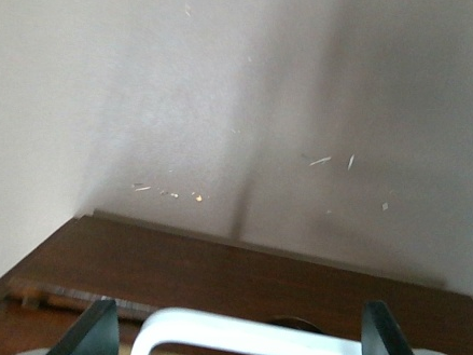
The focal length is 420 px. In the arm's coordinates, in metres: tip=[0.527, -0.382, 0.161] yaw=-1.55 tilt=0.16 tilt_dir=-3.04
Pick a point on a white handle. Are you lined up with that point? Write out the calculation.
White handle: at (241, 338)
Going straight down, the gripper lands at: (250, 181)
Error right in the image ≈ -0.001 m
Error up in the image ≈ -0.022 m
Image right, in the arm's axes = (cos(yaw), sin(yaw)) = (cos(-1.55), sin(-1.55)) = (0.021, -1.000)
Image up, in the arm's axes = (-sin(yaw), cos(yaw)) = (1.000, 0.021)
Move = error right * image right + error up * image up = -0.001 * (0.021, -1.000) + (-0.022) * (1.000, 0.021) = (-0.022, 0.001) m
New position = tip + move = (0.527, -0.382) + (-0.022, 0.001) = (0.505, -0.381) m
Distance to move = sqrt((-0.022)^2 + 0.001^2) = 0.022 m
Lined up (within 0.02 m)? 0.022 >= 0.02, so no
